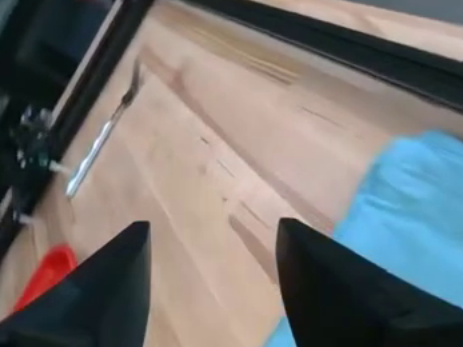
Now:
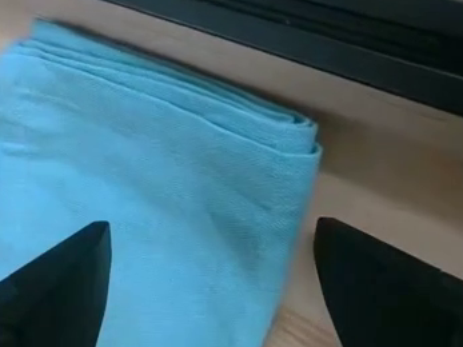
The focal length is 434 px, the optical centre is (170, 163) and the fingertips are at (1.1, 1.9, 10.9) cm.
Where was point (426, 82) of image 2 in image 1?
out of view
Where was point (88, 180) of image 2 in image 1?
[441, 240]
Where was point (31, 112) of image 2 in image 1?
[405, 182]
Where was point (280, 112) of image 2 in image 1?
out of view
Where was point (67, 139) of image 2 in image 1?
[432, 207]
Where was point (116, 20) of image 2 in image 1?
out of view
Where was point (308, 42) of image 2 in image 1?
out of view
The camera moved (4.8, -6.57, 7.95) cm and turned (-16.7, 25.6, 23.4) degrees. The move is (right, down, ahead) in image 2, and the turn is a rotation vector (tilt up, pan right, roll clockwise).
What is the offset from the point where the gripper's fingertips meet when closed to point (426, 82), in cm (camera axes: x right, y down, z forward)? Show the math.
Match in image 1: out of view, so can't triangulate
Depth ≈ 9.1 cm
Right of the camera = (x − centre x) × depth ÷ focal length = (426 − 170) × 9.1 ÷ 434 = 5.4 cm
Down from the camera = (y − centre y) × depth ÷ focal length = (82 − 163) × 9.1 ÷ 434 = -1.7 cm
Offset = (right, down, depth) − fingertips = (5.4, -1.7, 9.1) − (1.1, 1.9, 10.9) = (4.3, -3.6, -1.8) cm
Between the fingers? no
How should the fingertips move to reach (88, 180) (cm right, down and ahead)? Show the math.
Match in image 1: (441, 240)
Lens distortion: small
Corrected for the turn = (441, 240) rotated by (16.7, -25.6, -23.4) degrees = (207, 49)
Disparity in y = 49 − 180 = -131 px
Pixels from centre = 49 − 163 = -114 px
Depth = (focal length × move down − pixels from centre × move ahead) ÷ disparity = (434 × (-6.57) − (-114) × 7.95) ÷ (-131) = (-2851.38 − (-906.3)) ÷ (-131) = -1945.08 ÷ (-131) = 14.8 cm
Right of the camera = (x − centre x) × depth ÷ focal length = (88 − 170) × 14.8 ÷ 434 = -2.8 cm
Down from the camera = (y − centre y) × depth ÷ focal length = (180 − 163) × 14.8 ÷ 434 = 0.6 cm
Offset = (right, down, depth) − fingertips = (-2.8, 0.6, 14.8) − (1.1, 1.9, 10.9) = (-3.9, -1.3, 3.9) cm
Between the fingers? no
